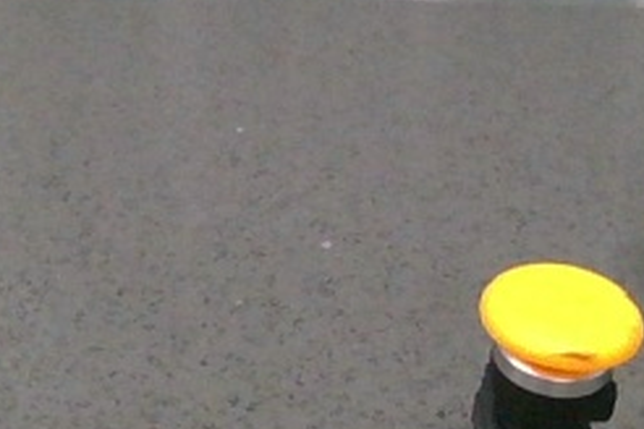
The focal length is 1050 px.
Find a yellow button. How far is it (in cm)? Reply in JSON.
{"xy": [564, 320], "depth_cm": 24.6}
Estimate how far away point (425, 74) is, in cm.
56.3
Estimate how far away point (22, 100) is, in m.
0.529
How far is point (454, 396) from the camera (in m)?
0.335
